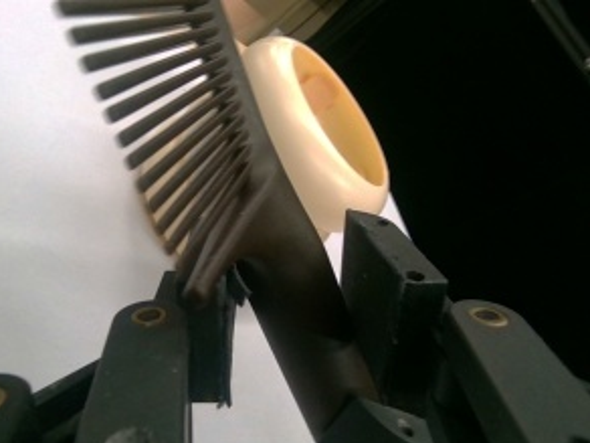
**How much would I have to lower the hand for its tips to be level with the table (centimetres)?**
The drop is 10.2cm.

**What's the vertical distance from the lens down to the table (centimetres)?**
It's 15.8cm up.

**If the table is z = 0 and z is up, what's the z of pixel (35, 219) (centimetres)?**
It's 0.0cm up.

